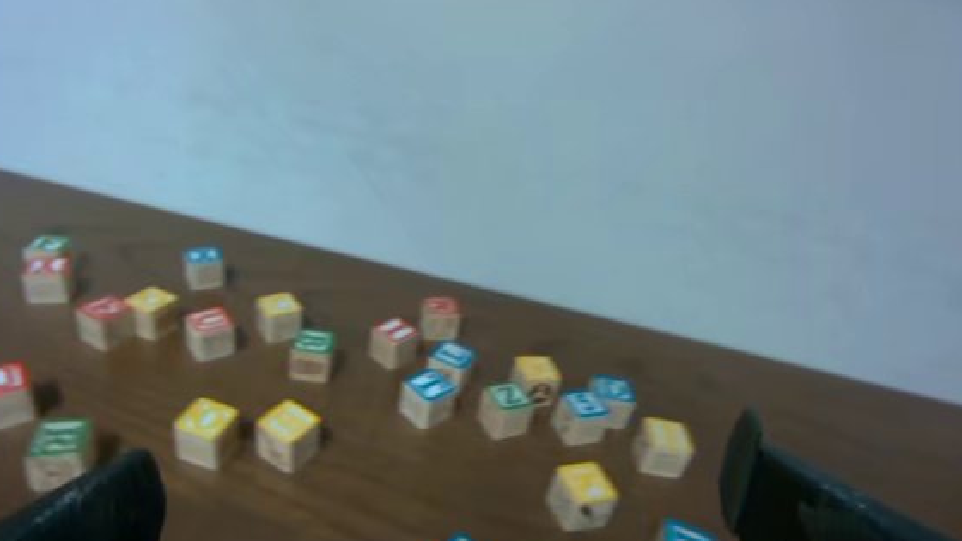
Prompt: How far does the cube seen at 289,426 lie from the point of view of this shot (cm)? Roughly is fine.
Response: 37 centimeters

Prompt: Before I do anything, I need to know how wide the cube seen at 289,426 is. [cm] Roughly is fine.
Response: 4 centimeters

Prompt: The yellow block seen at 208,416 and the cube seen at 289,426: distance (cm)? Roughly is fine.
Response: 5 centimeters

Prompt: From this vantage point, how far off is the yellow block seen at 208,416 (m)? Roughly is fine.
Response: 0.37 meters

